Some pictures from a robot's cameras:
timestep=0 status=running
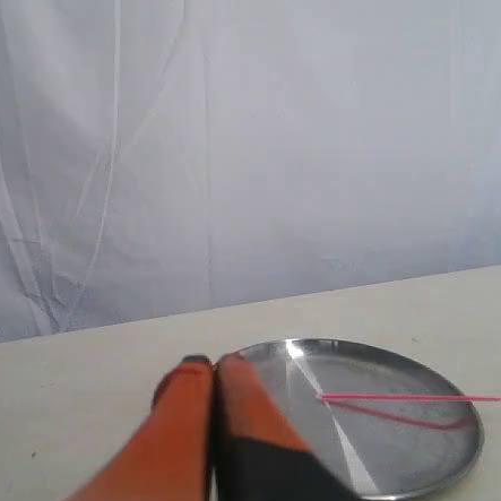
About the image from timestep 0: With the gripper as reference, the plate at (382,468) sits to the right.
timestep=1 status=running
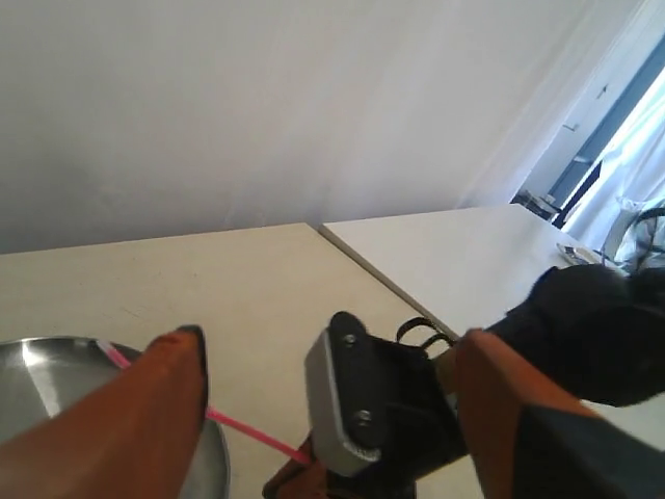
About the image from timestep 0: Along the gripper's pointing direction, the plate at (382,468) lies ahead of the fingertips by 0.266 meters.
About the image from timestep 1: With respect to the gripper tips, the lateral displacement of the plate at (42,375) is 0.263 meters left.
